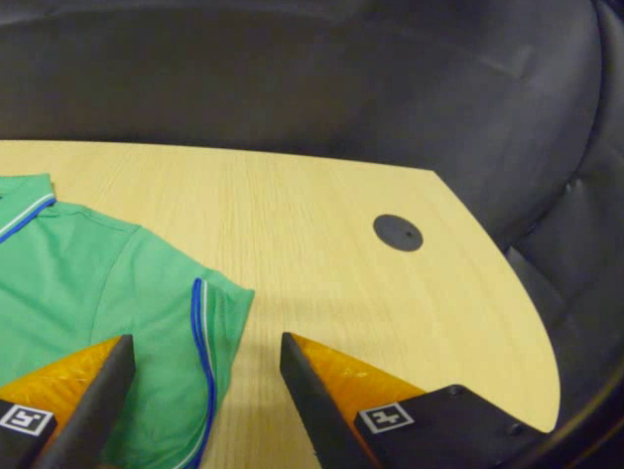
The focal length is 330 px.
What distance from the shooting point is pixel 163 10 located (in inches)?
8.63

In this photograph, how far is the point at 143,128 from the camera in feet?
1.057

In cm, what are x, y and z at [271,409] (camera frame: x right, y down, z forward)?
(-1.3, 11.0, 15.1)

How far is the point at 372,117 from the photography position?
37.7 centimetres

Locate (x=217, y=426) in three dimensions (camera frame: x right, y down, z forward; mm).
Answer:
(-37, 116, 134)

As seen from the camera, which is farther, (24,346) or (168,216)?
(168,216)

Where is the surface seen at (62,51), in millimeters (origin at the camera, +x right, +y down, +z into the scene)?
(-256, -232, 211)

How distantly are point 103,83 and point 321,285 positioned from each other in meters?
0.331

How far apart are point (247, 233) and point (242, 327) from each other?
0.099m

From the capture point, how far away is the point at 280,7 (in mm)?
249

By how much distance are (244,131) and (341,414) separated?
0.356m

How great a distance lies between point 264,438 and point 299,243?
0.561 ft

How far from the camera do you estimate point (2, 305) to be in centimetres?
12.4

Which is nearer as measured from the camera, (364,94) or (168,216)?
(168,216)

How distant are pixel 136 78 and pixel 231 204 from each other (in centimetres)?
19.7

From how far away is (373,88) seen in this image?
34.5 centimetres

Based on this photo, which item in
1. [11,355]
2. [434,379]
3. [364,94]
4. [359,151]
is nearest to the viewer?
[11,355]

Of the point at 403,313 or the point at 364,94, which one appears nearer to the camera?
the point at 403,313

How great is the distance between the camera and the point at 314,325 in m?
0.203

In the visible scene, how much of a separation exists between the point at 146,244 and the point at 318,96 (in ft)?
0.882

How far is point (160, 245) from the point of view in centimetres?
22.1

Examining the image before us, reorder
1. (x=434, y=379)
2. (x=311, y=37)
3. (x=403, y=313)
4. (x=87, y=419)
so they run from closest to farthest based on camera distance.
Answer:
(x=87, y=419)
(x=434, y=379)
(x=403, y=313)
(x=311, y=37)

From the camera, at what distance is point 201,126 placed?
342 mm
